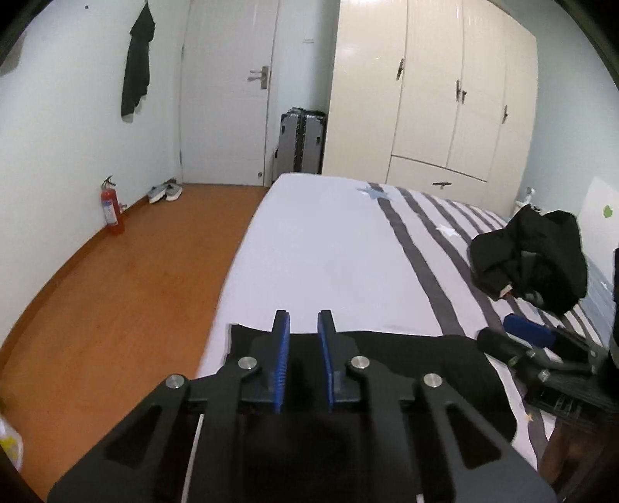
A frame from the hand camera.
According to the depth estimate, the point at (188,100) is 142.2 cm from the camera.
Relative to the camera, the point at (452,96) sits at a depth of 89.5 cm.
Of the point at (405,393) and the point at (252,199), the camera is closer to the point at (405,393).
